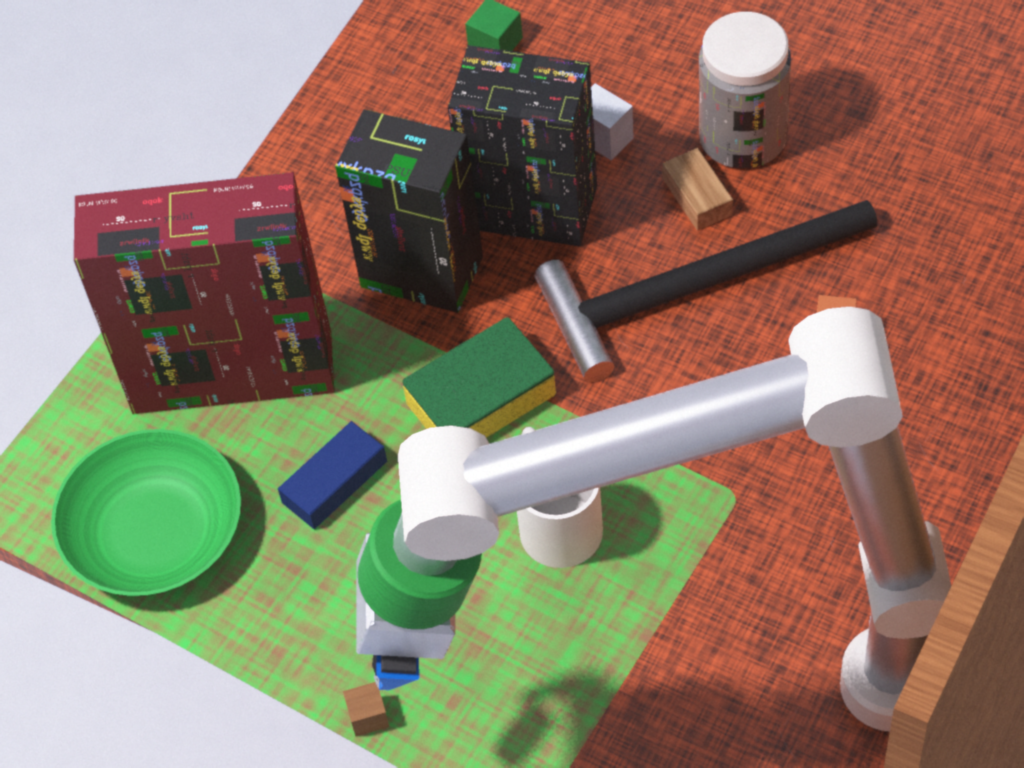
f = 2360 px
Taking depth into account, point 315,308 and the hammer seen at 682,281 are 0.31 m apart.
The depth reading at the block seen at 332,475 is 1.87 m.
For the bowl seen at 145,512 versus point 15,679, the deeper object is point 15,679.
